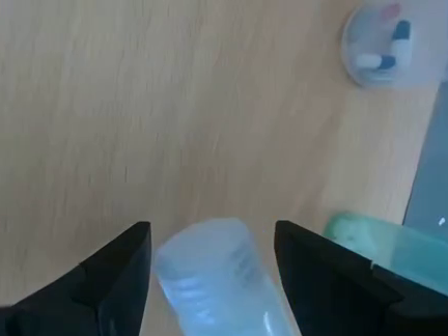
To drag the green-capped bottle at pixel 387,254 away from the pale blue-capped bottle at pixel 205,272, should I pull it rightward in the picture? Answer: yes
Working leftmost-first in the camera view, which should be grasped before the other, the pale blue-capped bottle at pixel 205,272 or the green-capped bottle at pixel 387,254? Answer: the pale blue-capped bottle
